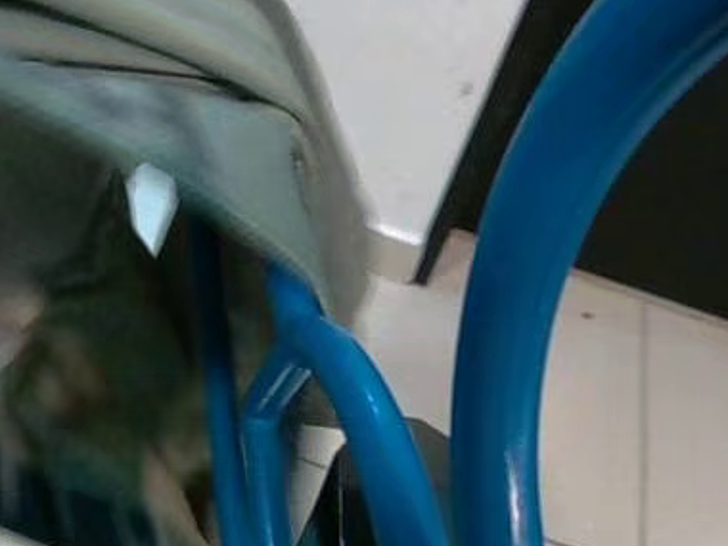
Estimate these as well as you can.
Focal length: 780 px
Question: 12cm — is the hook at (560, 259) closer than that to the camera?
Answer: yes

Question: From the camera's point of view, is the point at (491, 16) more than 200cm away?
Answer: no

Question: Now find how far the point at (529, 211) is from the hook at (560, 259). Use centimeters.
Answer: 0.5cm

Question: Estimate the camera's range to the point at (529, 211). Use centimeters.
Answer: 6.3cm

